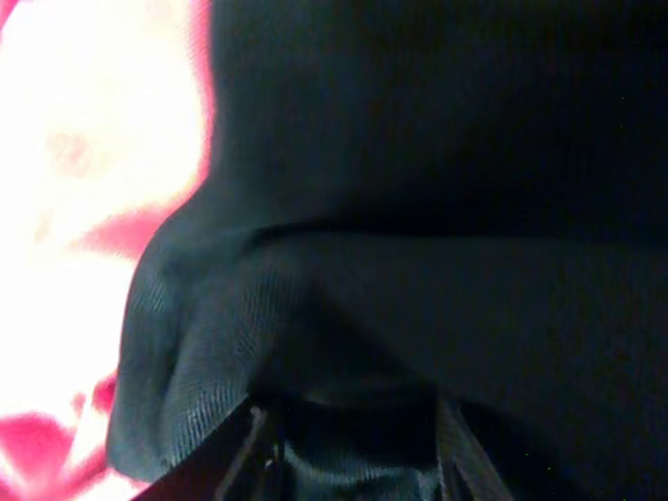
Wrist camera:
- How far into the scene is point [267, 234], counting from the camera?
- 10.7 centimeters
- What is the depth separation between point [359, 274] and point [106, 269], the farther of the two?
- 4.6 centimeters
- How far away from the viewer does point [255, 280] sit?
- 10.3 centimeters
